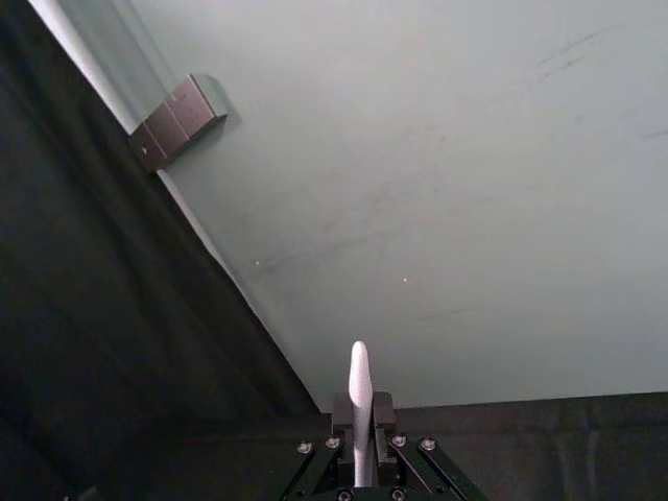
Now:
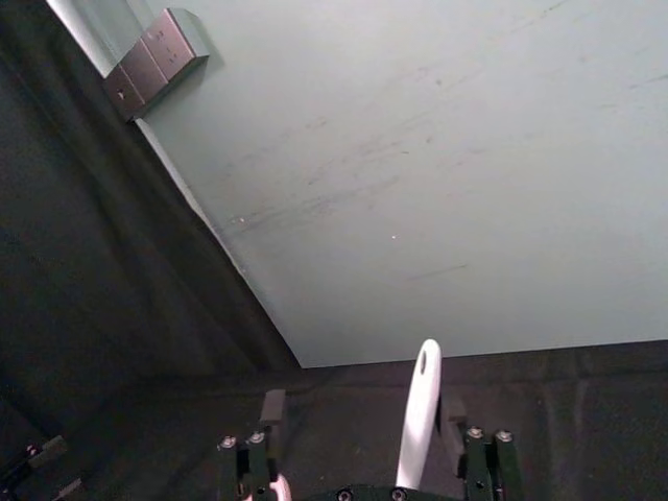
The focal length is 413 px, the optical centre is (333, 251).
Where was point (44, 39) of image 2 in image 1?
[76, 102]
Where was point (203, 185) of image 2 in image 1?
[220, 231]
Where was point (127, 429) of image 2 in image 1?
[149, 475]
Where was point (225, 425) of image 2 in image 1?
[248, 472]
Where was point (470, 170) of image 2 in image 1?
[476, 218]
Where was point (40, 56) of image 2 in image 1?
[72, 118]
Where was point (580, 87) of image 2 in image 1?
[577, 143]
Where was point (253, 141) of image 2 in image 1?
[268, 191]
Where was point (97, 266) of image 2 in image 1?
[119, 311]
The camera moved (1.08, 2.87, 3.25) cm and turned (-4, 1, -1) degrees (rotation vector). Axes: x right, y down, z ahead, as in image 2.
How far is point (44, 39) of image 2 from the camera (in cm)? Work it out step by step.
In image 1: (76, 102)
Lens distortion: small
Corrected for the turn = (76, 102) rotated by (4, -1, 1) degrees = (61, 62)
Disparity in y = 62 - 39 = 23 px
Pixels from centre = 62 - 251 = -189 px
Depth = (focal length × move down - pixels from centre × move ahead) / disparity = (413 × 2.87 - (-189) × 3.25) / 23 = (1185.31 - (-614.25)) / 23 = 1799.56 / 23 = 78.2 cm
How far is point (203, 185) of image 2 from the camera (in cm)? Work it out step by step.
In image 1: (220, 231)
Lens distortion: small
Corrected for the turn = (220, 231) rotated by (4, -1, 1) degrees = (212, 200)
Disparity in y = 200 - 185 = 15 px
Pixels from centre = 200 - 251 = -51 px
Depth = (focal length × move down - pixels from centre × move ahead) / disparity = (413 × 2.87 - (-51) × 3.25) / 15 = (1185.31 - (-165.75)) / 15 = 1351.06 / 15 = 90.1 cm
